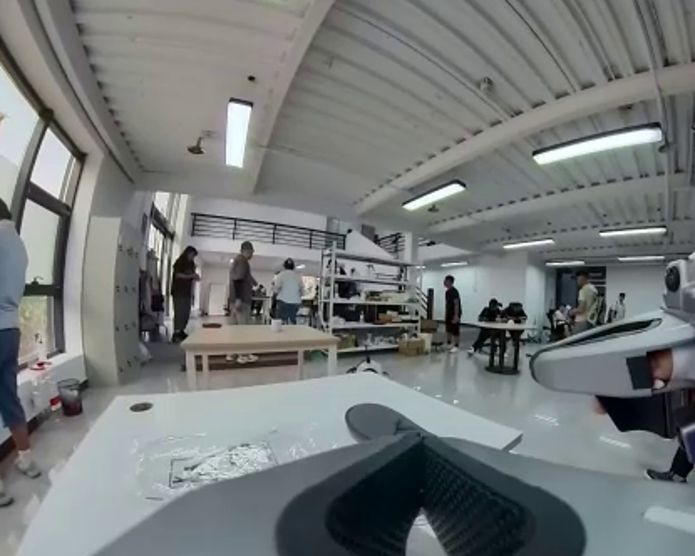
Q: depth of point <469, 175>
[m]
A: Approx. 3.30 meters.
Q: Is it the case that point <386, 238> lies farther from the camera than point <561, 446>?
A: Yes.
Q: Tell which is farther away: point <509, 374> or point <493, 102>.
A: Point <509, 374>.
